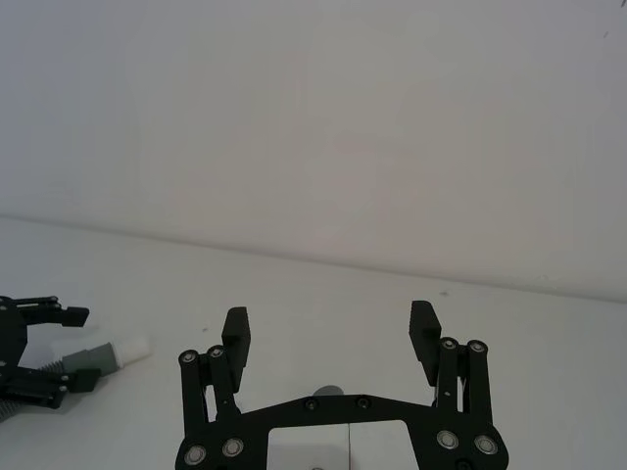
Checking: how far is the spot at pixel <203, 223> from my camera right now?
A) 27.5 cm B) 205.1 cm C) 53.7 cm D) 105.0 cm
C
which one is more distant the spot at pixel <162, 35> or the spot at pixel <409, 354>
A) the spot at pixel <162, 35> B) the spot at pixel <409, 354>
A
Give me the range from the camera to the spot at pixel <516, 33>.
A) 36.2 cm B) 21.2 cm
A
how far away is the spot at pixel <118, 439> from the camera in this shot
A) 101.7 cm B) 52.6 cm C) 14.0 cm D) 27.1 cm
D
Estimate how far the spot at pixel <203, 223> lies from the spot at pixel <162, 35> in the physical scene.
A) 23.6 cm B) 49.0 cm
A
What's the camera's distance to the spot at pixel <341, 322>?
A) 38.5 cm B) 77.5 cm
A
Tell me how far into the scene the spot at pixel <525, 76> sits, measured from the camera.
A) 18.5 cm B) 37.5 cm
B
